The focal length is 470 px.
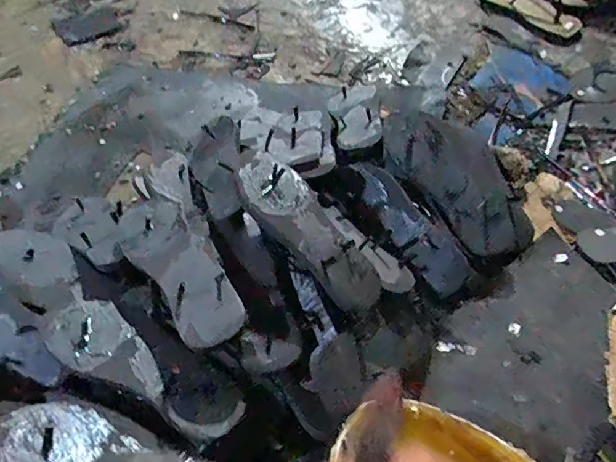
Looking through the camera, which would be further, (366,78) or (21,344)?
(366,78)

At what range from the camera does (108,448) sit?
43.2 centimetres

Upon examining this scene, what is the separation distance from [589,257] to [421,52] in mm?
542

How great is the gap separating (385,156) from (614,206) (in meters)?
0.370

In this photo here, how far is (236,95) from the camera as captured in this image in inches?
37.50

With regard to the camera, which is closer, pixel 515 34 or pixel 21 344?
pixel 21 344

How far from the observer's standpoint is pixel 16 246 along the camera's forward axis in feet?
1.980

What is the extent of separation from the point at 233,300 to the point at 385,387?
0.597ft

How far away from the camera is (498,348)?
58.1 centimetres

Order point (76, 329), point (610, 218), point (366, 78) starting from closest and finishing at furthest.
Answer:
point (76, 329)
point (610, 218)
point (366, 78)

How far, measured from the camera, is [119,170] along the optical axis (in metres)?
0.816

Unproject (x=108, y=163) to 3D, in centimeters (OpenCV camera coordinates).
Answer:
(-35.2, -11.9, 82.9)

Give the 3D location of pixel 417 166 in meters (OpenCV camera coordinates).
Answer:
(0.156, -0.092, 0.669)

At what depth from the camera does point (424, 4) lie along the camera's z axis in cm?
110.2

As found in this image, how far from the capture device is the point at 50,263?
0.601m

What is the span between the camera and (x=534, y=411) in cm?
53.5

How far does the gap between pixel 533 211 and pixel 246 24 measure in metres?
0.789

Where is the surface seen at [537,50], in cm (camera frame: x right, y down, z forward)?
(47.3, -37.3, 96.6)

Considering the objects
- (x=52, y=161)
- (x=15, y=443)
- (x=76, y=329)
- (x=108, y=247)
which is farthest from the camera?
(x=52, y=161)

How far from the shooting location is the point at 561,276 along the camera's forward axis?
635 millimetres

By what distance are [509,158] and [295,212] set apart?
0.389 meters

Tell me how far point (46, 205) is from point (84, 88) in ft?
1.130

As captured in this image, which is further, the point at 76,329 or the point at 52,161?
the point at 52,161
